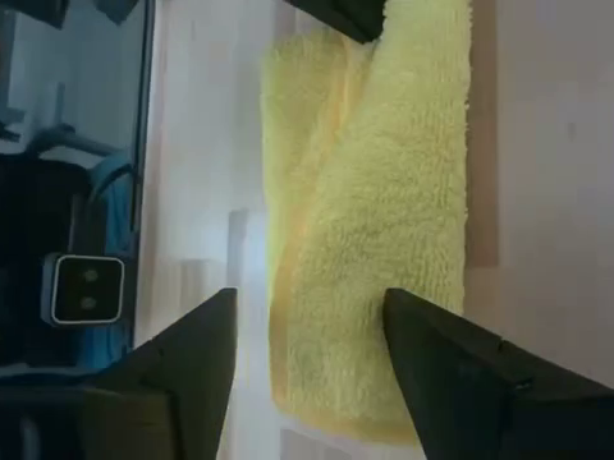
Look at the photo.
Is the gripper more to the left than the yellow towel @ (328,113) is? Yes.
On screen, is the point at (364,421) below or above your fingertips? In the picture, the point at (364,421) is below the fingertips.
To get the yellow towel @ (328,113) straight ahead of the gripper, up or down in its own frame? Move the gripper up.
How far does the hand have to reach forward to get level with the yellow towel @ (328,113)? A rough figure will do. Roughly 7 centimeters ahead of the tips.
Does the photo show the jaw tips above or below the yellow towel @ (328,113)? In the photo, the jaw tips are below the yellow towel @ (328,113).
